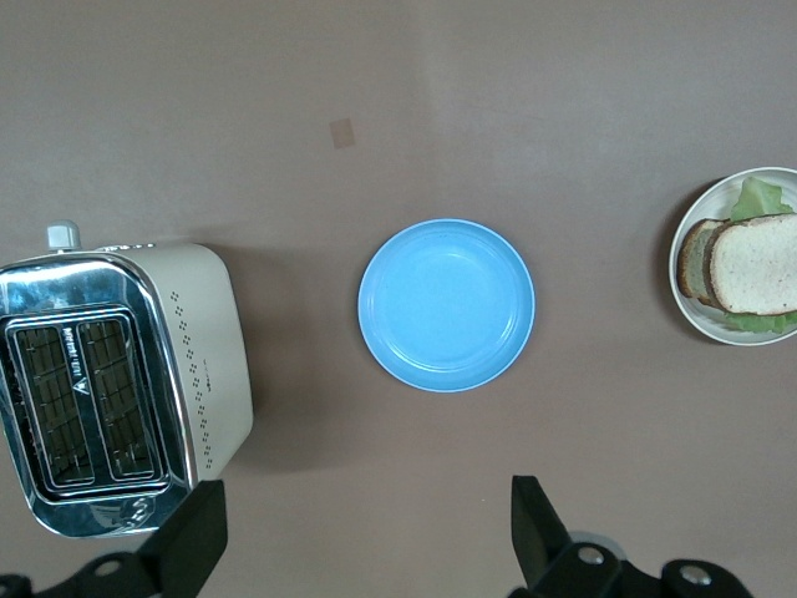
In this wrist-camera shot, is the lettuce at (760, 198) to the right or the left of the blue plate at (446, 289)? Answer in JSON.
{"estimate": "right"}

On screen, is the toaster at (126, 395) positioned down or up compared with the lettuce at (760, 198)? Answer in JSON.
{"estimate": "down"}

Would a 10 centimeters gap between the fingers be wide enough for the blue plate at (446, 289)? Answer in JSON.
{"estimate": false}

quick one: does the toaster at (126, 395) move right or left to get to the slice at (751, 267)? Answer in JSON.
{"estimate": "right"}

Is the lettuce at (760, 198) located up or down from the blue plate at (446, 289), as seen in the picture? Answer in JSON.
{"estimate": "up"}

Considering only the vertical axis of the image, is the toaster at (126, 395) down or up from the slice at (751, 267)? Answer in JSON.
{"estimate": "down"}

